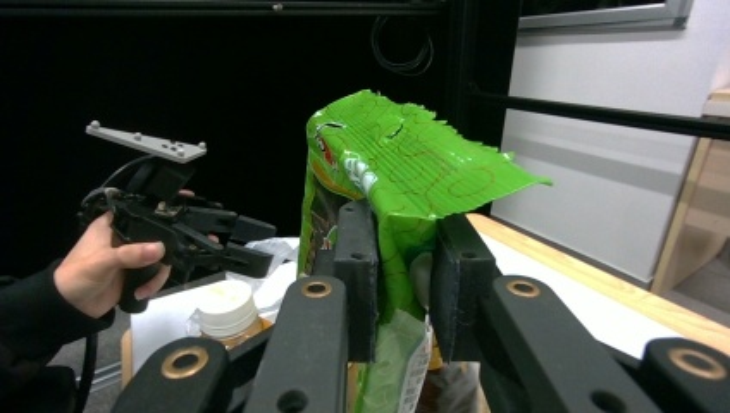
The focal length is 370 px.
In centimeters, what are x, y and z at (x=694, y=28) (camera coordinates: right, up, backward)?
(94.0, 50.9, -105.6)

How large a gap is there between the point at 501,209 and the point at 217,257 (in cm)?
164.0

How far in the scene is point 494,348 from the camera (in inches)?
2.80

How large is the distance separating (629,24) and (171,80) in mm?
1428

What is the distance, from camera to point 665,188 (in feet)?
3.955

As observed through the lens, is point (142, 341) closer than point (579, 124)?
Yes

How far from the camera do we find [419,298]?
3.68 inches

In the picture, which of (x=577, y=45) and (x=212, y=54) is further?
(x=577, y=45)

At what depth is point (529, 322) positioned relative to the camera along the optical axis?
62mm

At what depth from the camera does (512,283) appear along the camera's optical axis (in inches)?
2.90

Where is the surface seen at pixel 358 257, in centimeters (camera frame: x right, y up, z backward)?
(-0.1, -1.1, -8.0)

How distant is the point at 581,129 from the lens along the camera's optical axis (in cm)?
137.2

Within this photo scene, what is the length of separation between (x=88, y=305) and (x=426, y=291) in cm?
35.4

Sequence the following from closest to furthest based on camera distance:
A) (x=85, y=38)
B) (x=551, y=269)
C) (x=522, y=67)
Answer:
(x=551, y=269)
(x=85, y=38)
(x=522, y=67)

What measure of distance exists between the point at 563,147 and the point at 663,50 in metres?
0.419

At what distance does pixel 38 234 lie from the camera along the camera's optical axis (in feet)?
3.565

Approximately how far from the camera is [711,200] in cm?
113.7
